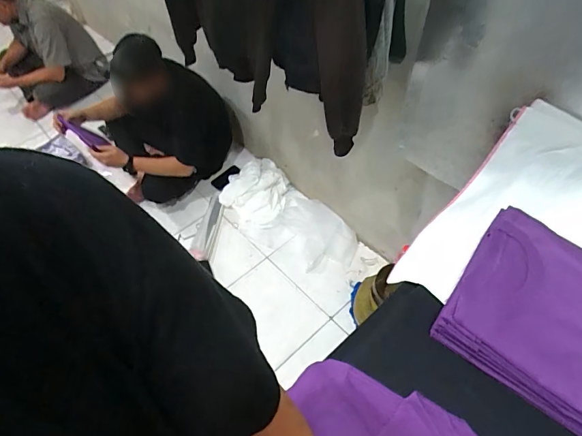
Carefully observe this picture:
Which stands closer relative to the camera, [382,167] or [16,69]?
[382,167]

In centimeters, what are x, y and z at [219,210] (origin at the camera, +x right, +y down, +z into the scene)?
(-32.8, -3.3, 178.4)

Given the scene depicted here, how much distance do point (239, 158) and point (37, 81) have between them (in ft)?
3.688

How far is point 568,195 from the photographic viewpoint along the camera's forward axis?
0.807 meters

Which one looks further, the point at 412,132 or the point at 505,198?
the point at 412,132

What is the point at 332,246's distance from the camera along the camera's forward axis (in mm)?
1652

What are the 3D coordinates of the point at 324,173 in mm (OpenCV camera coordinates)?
(142, -192, 1665)

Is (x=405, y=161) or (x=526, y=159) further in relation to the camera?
(x=405, y=161)

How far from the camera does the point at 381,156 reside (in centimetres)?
135.6

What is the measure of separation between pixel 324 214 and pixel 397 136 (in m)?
0.566

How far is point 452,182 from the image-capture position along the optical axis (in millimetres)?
1250

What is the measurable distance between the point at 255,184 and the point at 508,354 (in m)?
1.353

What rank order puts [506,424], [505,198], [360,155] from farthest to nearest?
[360,155], [505,198], [506,424]

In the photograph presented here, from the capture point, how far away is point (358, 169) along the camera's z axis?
1.512 m

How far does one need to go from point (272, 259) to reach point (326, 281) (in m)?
0.243

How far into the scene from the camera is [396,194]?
144.5 centimetres

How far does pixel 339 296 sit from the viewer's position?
1554 millimetres

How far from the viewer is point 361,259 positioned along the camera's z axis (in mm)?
1639

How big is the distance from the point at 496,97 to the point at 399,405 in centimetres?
81.7

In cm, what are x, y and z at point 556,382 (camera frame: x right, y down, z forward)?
(36.9, 22.9, 53.8)

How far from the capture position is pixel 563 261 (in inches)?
24.92

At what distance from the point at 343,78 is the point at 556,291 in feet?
1.741

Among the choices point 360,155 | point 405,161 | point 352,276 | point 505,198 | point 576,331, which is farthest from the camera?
point 352,276
